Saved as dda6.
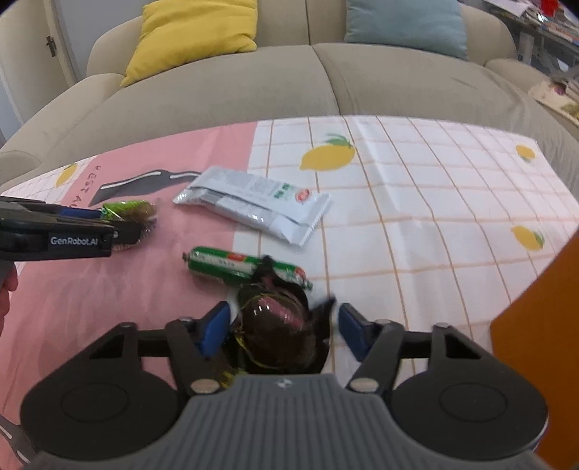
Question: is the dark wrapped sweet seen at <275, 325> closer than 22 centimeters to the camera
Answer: yes

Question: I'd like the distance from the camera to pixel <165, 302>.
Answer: 18.4 centimeters

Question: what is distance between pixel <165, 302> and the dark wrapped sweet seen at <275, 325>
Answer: 10.6 centimeters

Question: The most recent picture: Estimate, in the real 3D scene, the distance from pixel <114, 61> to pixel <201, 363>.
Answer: 128.2 centimeters

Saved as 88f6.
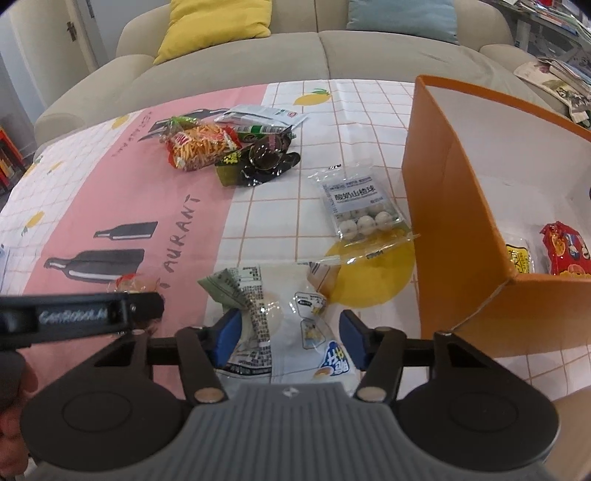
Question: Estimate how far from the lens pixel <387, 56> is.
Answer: 55.2 centimeters

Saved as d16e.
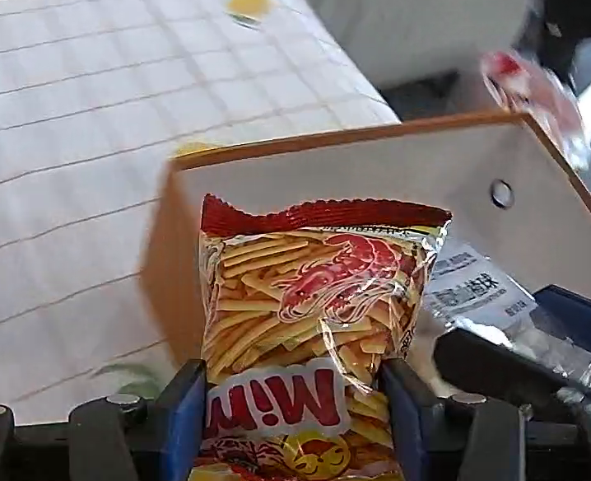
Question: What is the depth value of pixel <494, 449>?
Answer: 8.4 centimeters

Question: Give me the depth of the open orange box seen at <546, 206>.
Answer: 45.0 centimeters

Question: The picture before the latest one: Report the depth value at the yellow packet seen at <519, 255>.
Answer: 17.2 centimeters

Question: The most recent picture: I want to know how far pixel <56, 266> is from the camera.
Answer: 36.5 centimeters

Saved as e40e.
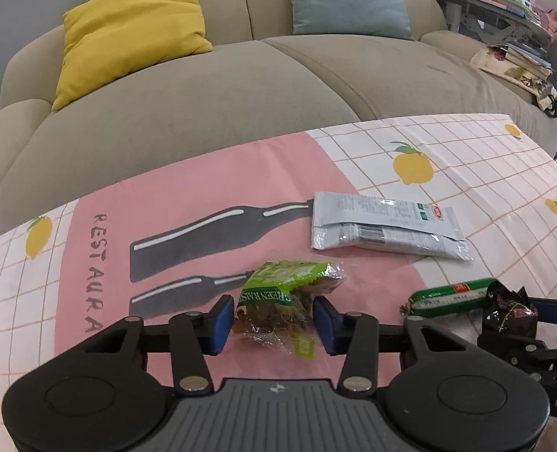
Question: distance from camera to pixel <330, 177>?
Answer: 26.7 centimeters

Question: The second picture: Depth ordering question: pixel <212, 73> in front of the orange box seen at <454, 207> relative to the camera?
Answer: no

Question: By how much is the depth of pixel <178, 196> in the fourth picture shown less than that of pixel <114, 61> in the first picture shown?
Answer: 51.2 centimeters

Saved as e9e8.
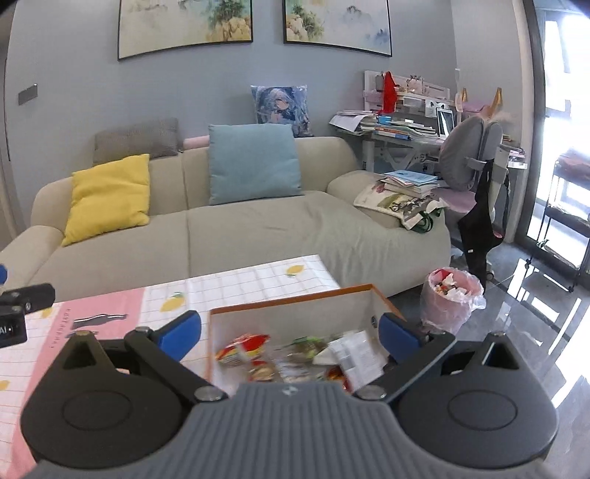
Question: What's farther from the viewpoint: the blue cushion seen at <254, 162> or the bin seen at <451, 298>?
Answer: the blue cushion

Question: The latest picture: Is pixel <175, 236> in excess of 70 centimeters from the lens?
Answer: yes

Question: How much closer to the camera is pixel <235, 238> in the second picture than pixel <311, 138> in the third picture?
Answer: 8.4 centimeters

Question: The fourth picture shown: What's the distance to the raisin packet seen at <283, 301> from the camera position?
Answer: 13.6 centimeters

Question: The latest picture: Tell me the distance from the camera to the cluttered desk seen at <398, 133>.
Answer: 118.5 centimeters

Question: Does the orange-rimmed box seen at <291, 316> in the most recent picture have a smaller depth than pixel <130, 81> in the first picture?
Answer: yes

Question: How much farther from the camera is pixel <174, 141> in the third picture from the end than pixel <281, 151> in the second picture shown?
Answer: 16.8 centimeters

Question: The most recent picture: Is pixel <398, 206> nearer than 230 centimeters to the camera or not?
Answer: yes

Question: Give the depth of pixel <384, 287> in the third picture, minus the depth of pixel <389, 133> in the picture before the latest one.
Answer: -17.9 centimeters

